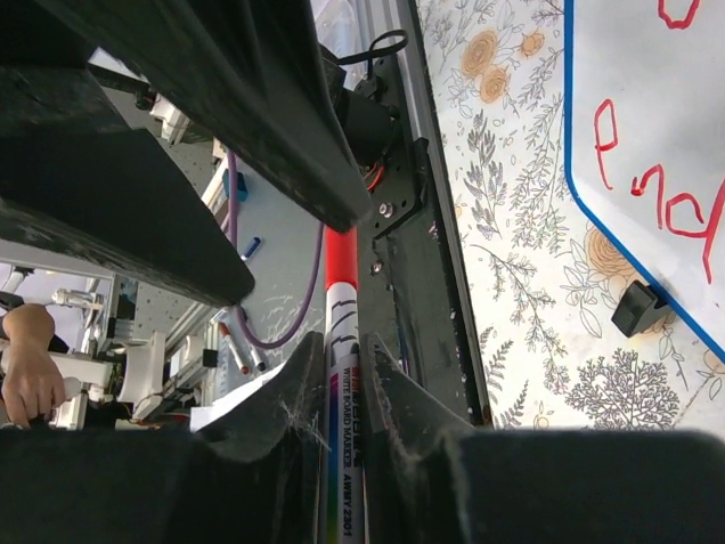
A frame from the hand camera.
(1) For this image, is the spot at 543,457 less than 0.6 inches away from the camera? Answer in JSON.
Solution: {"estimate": false}
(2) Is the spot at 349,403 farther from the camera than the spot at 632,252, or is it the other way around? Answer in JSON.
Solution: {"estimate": "spot at 632,252"}
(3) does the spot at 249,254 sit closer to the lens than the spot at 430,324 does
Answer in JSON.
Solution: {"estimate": false}
